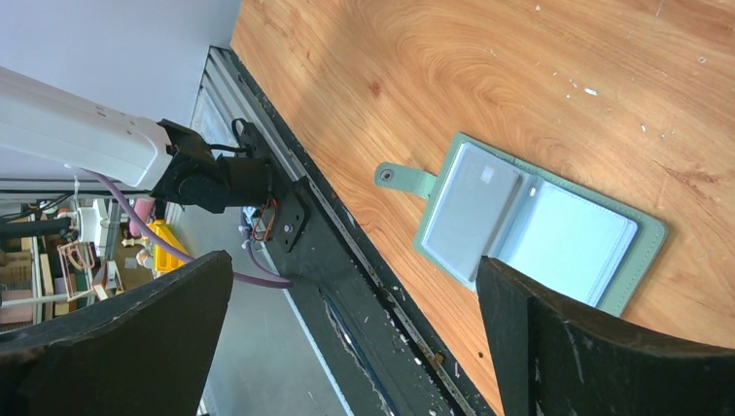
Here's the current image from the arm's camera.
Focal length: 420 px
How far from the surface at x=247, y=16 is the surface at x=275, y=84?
Around 14.0 centimetres.
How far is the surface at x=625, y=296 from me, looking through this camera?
Around 23.2 centimetres.
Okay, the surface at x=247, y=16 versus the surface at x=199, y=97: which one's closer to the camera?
The surface at x=247, y=16.
